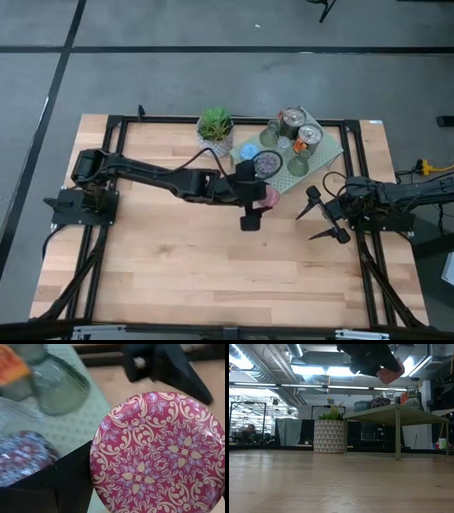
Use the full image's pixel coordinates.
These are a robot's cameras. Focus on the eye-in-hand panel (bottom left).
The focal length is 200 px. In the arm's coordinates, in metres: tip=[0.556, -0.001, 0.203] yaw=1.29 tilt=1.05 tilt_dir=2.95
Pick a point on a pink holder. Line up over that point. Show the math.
Pink holder: at (160, 458)
Going straight down, the gripper lands at: (154, 450)
Offset right in the picture ~ 0.003 m
Offset up in the picture ~ -0.015 m
Picture right, in the arm's axes = (cos(yaw), sin(yaw)) = (cos(1.29), sin(1.29)) = (0.277, 0.961)
Picture up, in the arm's axes = (-sin(yaw), cos(yaw)) = (-0.961, 0.277)
Move = offset right * picture right + offset up * picture up = 0.003 * (0.277, 0.961) + (-0.015) * (-0.961, 0.277) = (0.015, -0.001) m
New position = tip + move = (0.556, -0.001) + (0.015, -0.001) = (0.571, -0.002) m
Distance to move = sqrt(0.015**2 + (-0.001)**2) = 0.015 m
Lined up to begin with (within 0.02 m)? 0.015 < 0.02, so yes
